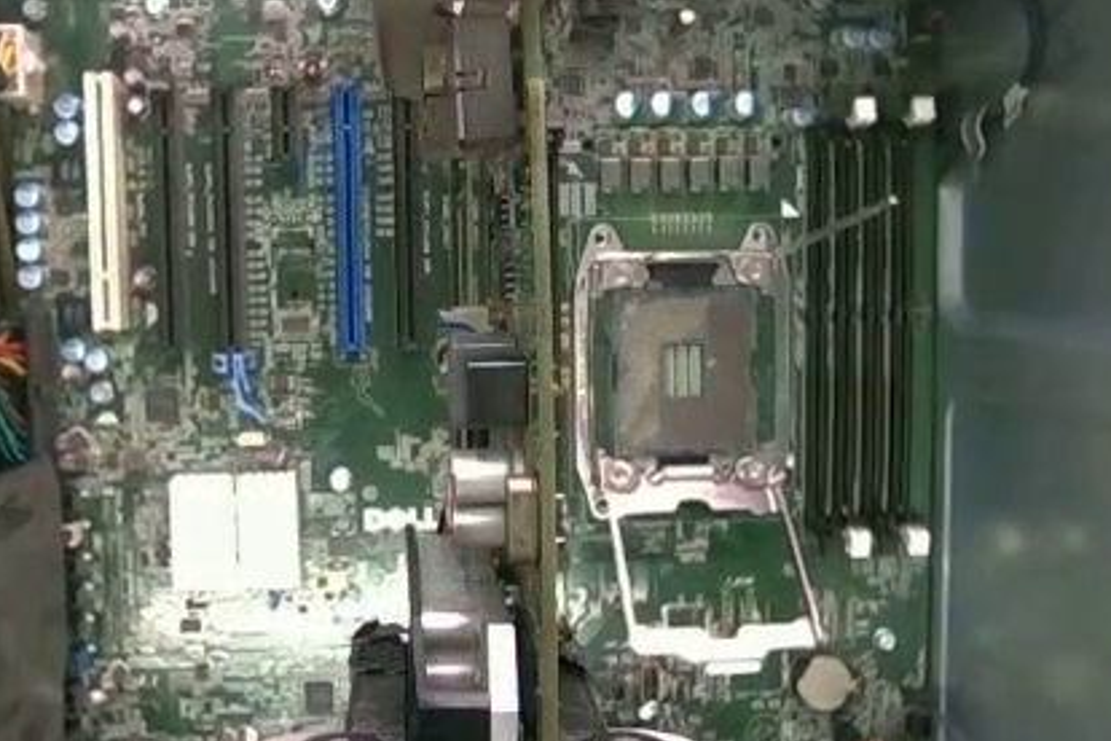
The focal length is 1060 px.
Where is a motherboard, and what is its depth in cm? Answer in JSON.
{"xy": [250, 240], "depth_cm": 36.4}
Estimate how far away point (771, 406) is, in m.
0.371
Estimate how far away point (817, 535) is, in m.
0.371
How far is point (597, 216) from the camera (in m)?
0.366
